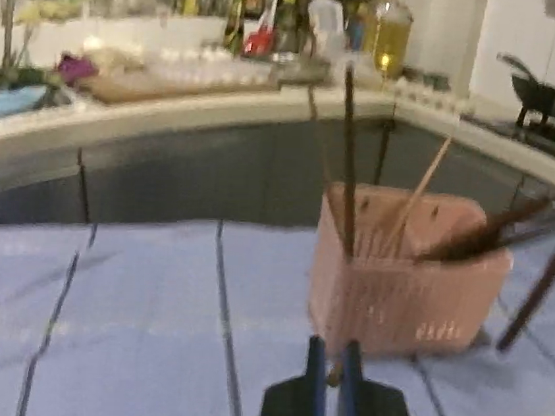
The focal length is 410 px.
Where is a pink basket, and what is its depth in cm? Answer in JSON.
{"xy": [396, 304], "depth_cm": 31.9}
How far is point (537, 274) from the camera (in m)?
0.55
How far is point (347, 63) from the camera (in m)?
1.04
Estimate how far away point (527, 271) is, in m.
0.55
